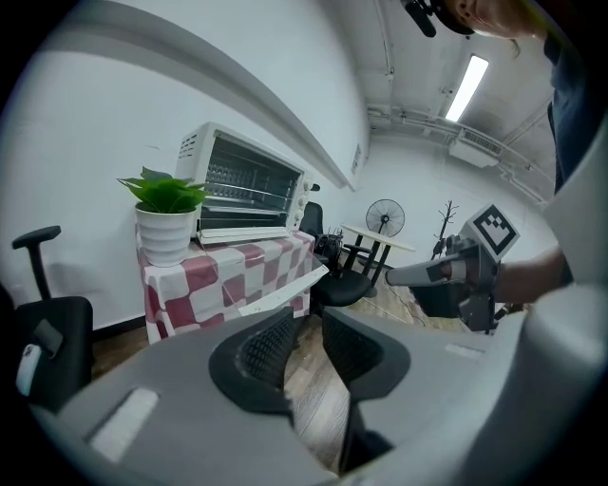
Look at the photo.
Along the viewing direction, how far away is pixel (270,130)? 0.847 m
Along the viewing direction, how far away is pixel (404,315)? 1.326 m
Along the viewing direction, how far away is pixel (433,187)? 2.141 m
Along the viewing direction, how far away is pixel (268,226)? 0.490 m
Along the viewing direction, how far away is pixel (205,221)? 0.304 m
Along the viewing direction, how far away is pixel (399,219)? 2.432 m
